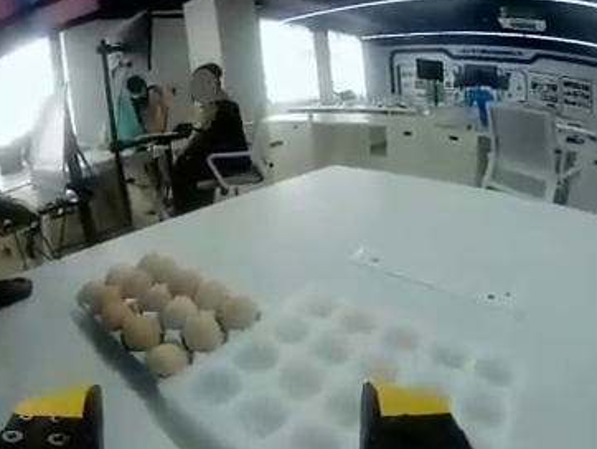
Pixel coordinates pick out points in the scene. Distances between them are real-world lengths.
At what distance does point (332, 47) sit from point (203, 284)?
243.52 inches

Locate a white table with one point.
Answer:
[554,230]

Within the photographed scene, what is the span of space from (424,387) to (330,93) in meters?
6.082

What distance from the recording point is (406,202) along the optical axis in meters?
0.832

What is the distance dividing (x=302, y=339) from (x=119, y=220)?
2063mm

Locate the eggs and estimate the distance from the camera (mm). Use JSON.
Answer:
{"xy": [172, 309], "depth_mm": 357}

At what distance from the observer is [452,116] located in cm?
247.1

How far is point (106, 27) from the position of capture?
3730mm

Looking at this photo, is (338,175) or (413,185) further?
(338,175)

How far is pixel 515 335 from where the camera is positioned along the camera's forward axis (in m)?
0.351

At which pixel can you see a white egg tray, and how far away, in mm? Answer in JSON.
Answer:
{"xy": [352, 390], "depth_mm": 274}

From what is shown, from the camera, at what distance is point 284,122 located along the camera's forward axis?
11.413ft

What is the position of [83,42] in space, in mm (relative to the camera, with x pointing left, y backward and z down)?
(2753, -3526, -2502)

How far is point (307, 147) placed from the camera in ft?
10.961

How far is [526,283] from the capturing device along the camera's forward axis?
456mm

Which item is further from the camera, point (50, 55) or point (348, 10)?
point (348, 10)

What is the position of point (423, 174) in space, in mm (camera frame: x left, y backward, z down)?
(-1006, -2642, -392)

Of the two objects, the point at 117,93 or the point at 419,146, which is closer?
the point at 117,93

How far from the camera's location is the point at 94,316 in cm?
36.4

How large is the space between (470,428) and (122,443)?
292 mm
